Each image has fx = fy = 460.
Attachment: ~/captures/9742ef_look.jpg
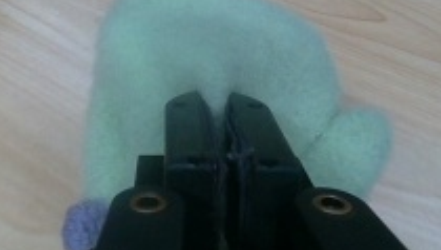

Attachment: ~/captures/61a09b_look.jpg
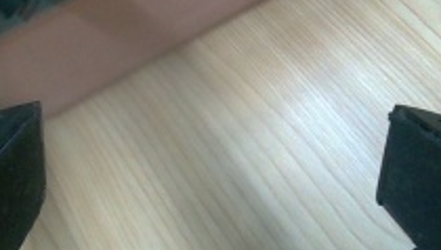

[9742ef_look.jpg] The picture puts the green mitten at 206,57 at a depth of 21 cm.
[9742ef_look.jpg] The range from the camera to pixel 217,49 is 21 cm.
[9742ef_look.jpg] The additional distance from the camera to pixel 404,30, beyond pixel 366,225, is 15 cm.
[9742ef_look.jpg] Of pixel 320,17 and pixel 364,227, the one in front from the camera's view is pixel 364,227.
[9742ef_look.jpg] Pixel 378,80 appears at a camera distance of 21 cm.
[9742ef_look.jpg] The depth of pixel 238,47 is 21 cm.
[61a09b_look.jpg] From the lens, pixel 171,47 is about 24 cm away.
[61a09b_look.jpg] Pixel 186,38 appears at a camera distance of 24 cm.
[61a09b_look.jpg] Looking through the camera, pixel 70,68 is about 21 cm away.
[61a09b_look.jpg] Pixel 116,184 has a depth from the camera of 22 cm.
